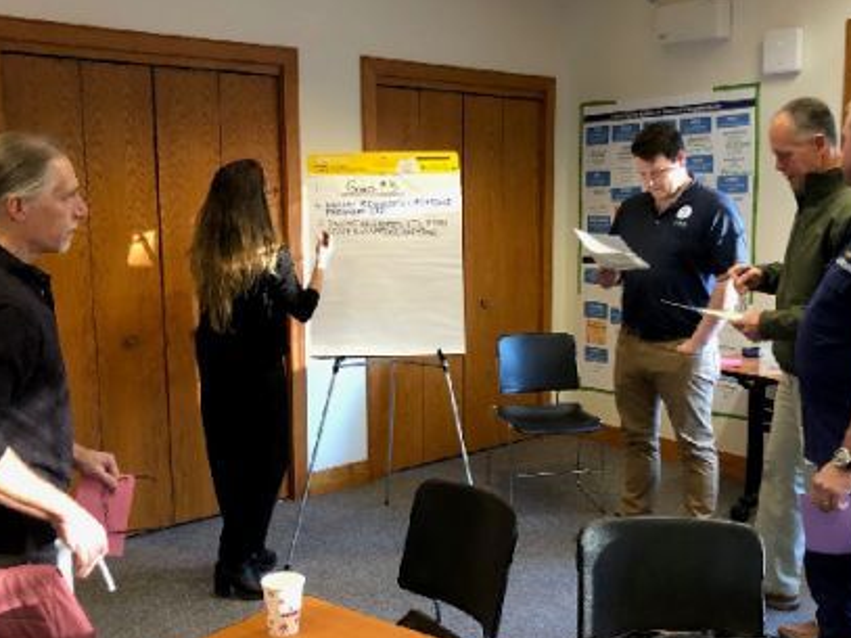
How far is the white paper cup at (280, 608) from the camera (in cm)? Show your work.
Opposite edges: (282, 570), (282, 637)
Actual size ~ 11.7 cm
Size in the image = 637 - 570 = 67 px
Focal length ~ 920 px
Depth = focal length * actual size / size in the image = 920 * 11.7 / 67 = 160.7 cm
